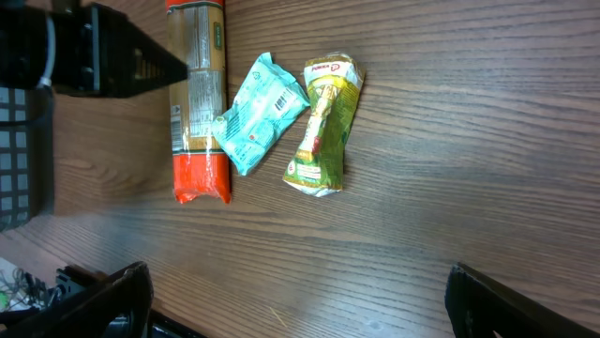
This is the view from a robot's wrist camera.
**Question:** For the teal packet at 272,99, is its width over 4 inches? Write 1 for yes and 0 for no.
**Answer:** 0

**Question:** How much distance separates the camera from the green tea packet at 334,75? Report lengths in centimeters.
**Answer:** roughly 28.3 centimeters

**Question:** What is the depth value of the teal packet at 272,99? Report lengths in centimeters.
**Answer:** roughly 33.9 centimeters

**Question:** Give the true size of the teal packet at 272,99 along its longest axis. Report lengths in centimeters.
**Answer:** roughly 11.4 centimeters

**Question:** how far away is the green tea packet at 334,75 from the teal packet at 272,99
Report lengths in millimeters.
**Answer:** roughly 84 millimeters

